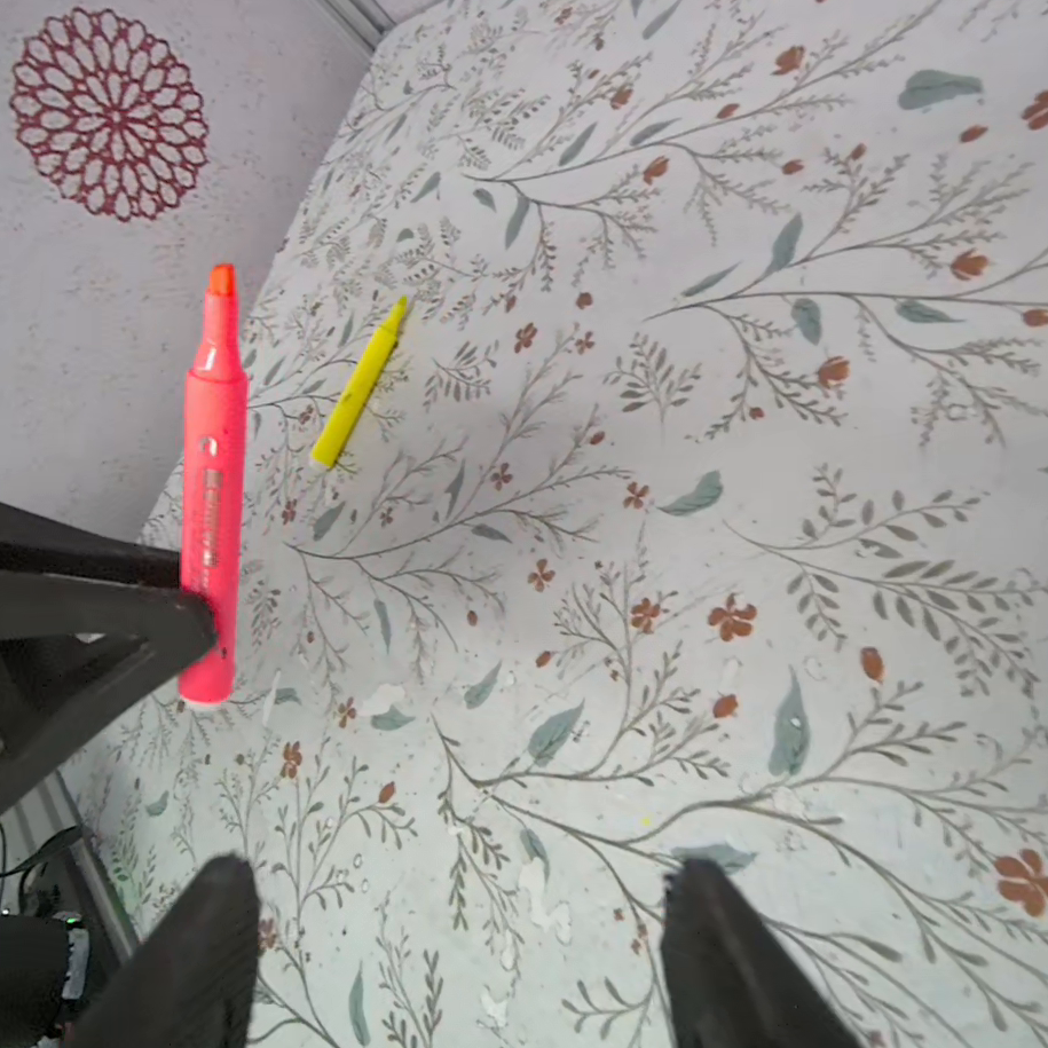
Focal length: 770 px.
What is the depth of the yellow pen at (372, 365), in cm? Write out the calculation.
Physical span ≈ 11.9 cm
Edge pixels: (320, 464), (407, 299)
Span in the image = √((407 - 320)² + (464 - 299)²) = 187 px
Depth = focal length × physical span / span in the image = 770 × 11.9 / 187 = 49.0 cm
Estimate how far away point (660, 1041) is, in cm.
23.6
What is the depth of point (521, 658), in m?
0.33
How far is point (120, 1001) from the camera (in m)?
0.07
